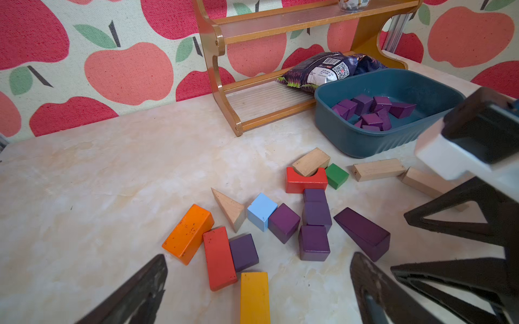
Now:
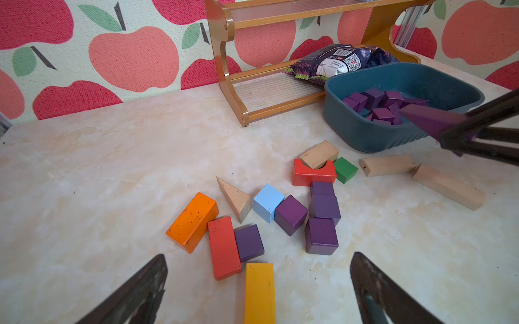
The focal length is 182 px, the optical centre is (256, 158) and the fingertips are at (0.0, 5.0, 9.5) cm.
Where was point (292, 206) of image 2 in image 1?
[285, 214]
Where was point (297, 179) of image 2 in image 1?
[290, 186]
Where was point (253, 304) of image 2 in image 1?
[248, 314]
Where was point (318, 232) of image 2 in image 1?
[310, 239]
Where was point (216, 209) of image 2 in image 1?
[211, 220]
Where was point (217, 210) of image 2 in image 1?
[212, 221]
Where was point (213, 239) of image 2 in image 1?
[208, 250]
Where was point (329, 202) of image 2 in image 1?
[321, 208]
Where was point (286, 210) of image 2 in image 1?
[279, 219]
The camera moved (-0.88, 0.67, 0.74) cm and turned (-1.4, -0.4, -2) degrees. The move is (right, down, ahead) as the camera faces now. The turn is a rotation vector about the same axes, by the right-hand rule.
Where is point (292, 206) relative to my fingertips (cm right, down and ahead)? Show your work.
Same point in image 1: (285, 214)
Lens distortion: small
With the camera's turn undone = (285, 214) rotated by (1.4, 0.4, 2) degrees = (284, 210)
Disparity in x = 284 - 292 = -8 px, too small to triangulate
Depth ~ 22.5 cm
Right of the camera ~ 4.5 cm
Down from the camera ~ 5.6 cm
Offset = (right, down, depth) - fingertips = (4.5, 5.6, 22.5) - (0.0, 5.0, 9.5) = (4.5, 0.6, 13.0) cm
Between the fingers? no
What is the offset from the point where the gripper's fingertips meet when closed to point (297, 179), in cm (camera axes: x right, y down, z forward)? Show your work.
Same point in image 1: (290, 186)
Lens distortion: small
With the camera's turn undone = (290, 186) rotated by (1.4, 0.4, 2) degrees = (290, 183)
Disparity in x = 290 - 297 = -7 px, too small to triangulate
Depth ~ 26.6 cm
Right of the camera ~ 6.0 cm
Down from the camera ~ 2.9 cm
Offset = (right, down, depth) - fingertips = (6.0, 2.9, 26.6) - (0.0, 5.0, 9.5) = (6.0, -2.1, 17.1) cm
Between the fingers? no
